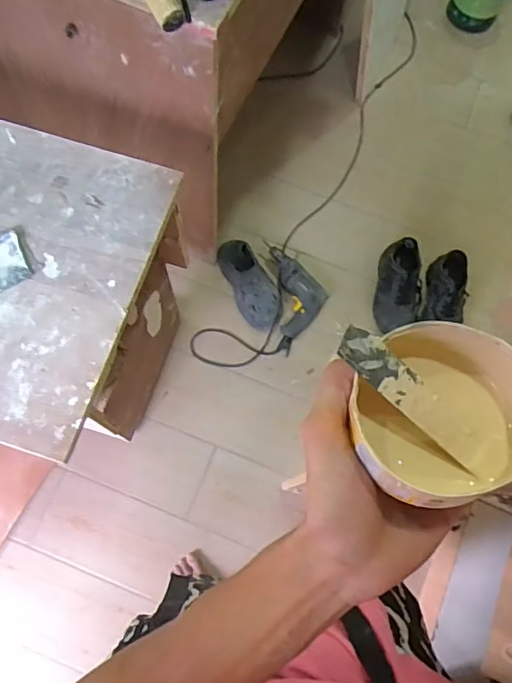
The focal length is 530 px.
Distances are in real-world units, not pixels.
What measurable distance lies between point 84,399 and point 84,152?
39.6 cm

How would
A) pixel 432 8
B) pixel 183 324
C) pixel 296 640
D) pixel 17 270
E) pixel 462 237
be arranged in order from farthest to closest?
pixel 432 8 > pixel 462 237 > pixel 183 324 > pixel 17 270 > pixel 296 640

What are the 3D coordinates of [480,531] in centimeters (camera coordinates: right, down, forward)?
(52.0, 44.2, 122.8)

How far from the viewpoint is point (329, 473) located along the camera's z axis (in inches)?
10.35

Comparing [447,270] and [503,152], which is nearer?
[447,270]

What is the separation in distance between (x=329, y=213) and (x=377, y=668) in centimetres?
135.2

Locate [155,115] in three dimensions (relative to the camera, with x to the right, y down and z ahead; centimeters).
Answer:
(-19.1, -42.4, 102.1)

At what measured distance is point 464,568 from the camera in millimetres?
1202

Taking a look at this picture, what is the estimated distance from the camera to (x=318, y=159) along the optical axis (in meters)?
1.646

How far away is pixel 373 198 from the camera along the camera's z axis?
162.5 cm

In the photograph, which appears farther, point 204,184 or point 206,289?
point 206,289

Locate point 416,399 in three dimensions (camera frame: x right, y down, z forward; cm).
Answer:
(7.9, 2.9, 26.4)

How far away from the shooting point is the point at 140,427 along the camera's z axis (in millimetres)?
1303

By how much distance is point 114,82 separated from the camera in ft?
3.270

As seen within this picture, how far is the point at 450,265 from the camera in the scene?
4.809 feet

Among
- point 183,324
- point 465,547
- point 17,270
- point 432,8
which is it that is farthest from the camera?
point 432,8

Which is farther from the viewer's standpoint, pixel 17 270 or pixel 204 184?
pixel 204 184

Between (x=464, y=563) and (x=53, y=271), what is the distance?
107.4 centimetres

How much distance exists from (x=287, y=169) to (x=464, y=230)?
55.6 centimetres

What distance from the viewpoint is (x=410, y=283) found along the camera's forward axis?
1.454m

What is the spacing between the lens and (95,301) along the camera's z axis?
77.2cm

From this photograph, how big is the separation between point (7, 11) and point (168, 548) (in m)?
1.149

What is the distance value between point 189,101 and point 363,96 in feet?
2.972
